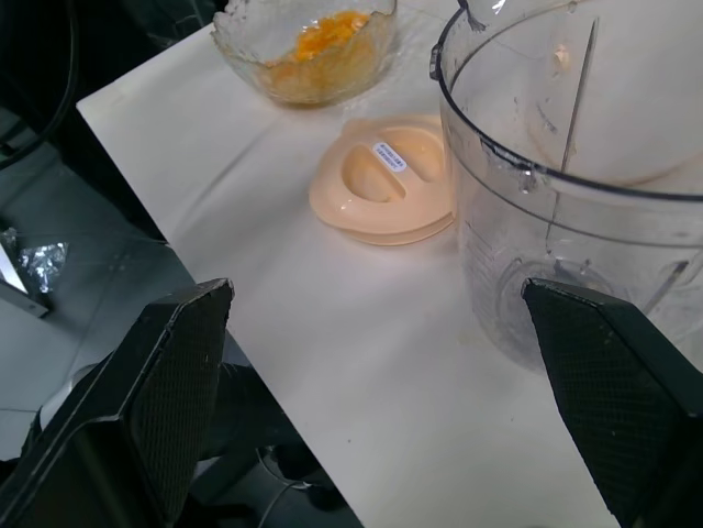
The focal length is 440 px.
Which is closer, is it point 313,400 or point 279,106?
point 313,400

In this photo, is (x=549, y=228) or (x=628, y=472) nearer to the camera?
(x=628, y=472)

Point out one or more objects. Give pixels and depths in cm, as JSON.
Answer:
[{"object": "cream lid", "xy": [385, 182], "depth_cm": 32.9}, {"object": "small white label", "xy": [389, 155], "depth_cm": 33.5}, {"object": "blender jar", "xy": [571, 186], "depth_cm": 9.9}]

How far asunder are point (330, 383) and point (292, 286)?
0.08 metres

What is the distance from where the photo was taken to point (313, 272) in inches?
12.73

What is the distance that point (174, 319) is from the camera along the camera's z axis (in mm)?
71

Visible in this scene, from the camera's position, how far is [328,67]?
393 mm

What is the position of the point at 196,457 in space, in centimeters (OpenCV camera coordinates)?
(-2.6, 3.4, 7.5)

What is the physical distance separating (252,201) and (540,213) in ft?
0.99

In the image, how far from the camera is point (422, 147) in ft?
1.12

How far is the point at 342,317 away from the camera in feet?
0.98

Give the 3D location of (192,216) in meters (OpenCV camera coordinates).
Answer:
(-0.137, -0.042, 0.393)

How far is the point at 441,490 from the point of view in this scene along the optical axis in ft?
0.74

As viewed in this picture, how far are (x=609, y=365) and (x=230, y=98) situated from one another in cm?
49.2

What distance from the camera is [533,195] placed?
110mm

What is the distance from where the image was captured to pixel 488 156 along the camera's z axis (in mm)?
116

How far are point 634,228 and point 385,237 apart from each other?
0.723ft

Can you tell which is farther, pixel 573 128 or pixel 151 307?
pixel 573 128
